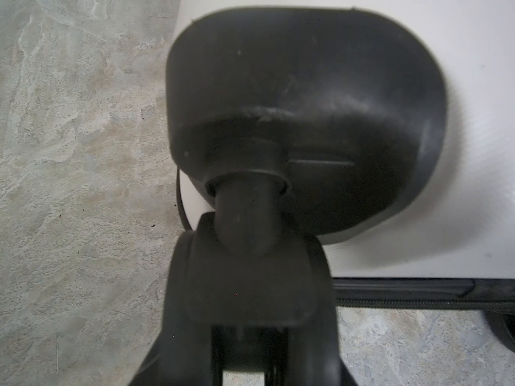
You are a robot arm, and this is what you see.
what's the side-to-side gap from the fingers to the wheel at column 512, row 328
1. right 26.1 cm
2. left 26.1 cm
1. right 26.1 cm
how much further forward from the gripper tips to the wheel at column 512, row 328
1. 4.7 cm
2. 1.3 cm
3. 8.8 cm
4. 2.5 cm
3. 8.8 cm
